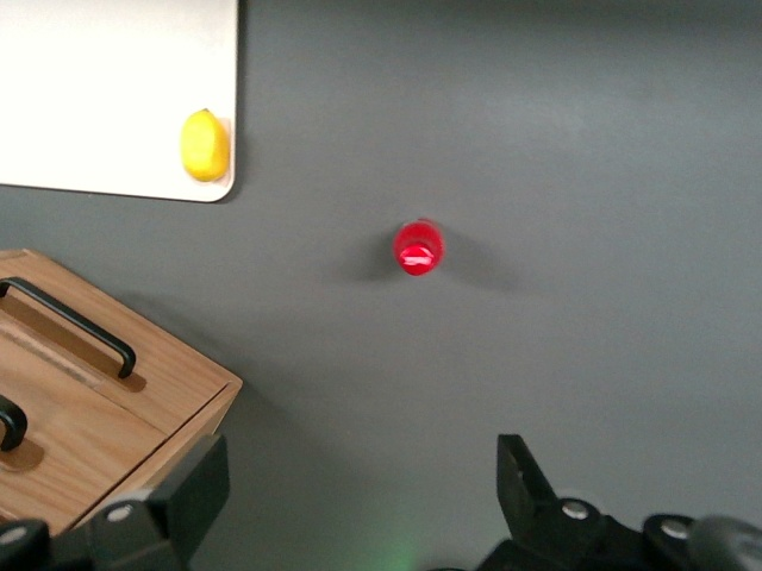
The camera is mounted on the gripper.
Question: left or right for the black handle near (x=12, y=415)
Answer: Left.

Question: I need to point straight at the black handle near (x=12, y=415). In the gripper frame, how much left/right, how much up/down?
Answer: Left by 276 millimeters and down by 70 millimeters.

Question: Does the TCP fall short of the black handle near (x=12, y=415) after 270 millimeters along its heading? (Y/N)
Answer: N.

